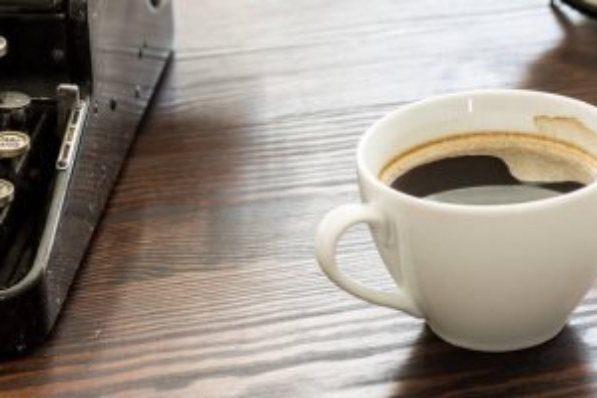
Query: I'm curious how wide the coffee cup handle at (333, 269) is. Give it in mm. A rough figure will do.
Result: 27mm
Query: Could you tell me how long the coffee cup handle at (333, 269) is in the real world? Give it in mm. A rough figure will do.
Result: 46mm
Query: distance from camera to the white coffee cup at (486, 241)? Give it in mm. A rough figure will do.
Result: 823mm
